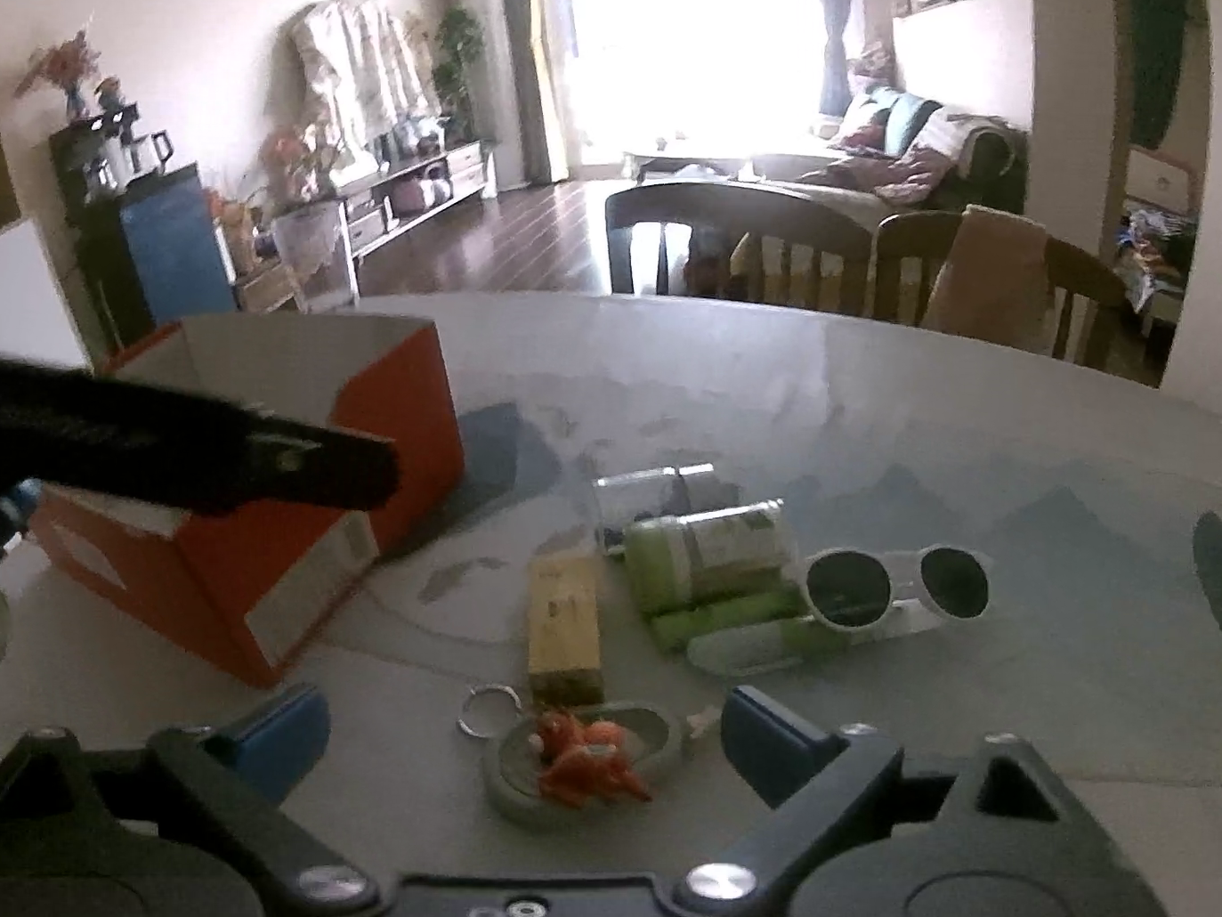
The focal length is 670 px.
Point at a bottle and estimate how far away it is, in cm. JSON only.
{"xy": [699, 558], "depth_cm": 30.4}
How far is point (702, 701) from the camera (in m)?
0.288
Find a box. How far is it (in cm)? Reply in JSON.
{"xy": [238, 587], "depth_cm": 29.2}
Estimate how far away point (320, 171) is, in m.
2.987
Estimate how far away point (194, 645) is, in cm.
33.6
